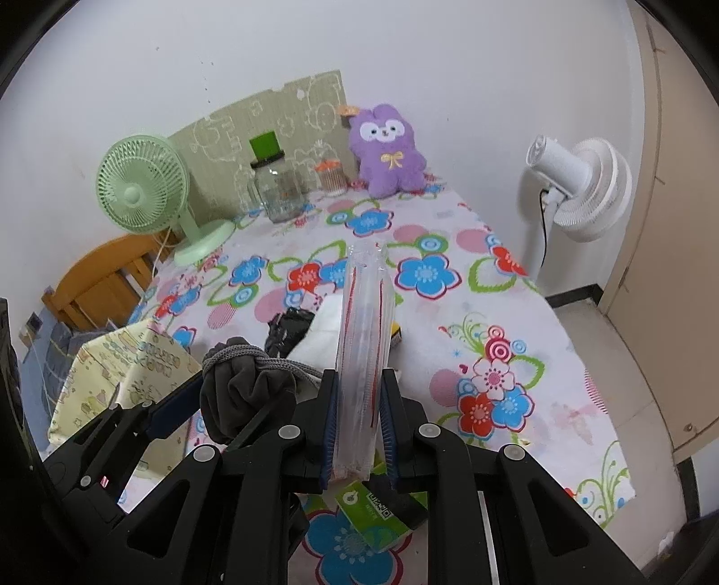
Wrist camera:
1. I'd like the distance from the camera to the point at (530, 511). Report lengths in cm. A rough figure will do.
roughly 4 cm
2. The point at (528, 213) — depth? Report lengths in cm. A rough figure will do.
roughly 71 cm
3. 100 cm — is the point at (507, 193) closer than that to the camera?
yep
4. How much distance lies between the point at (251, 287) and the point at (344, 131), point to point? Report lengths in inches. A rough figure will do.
roughly 17 in
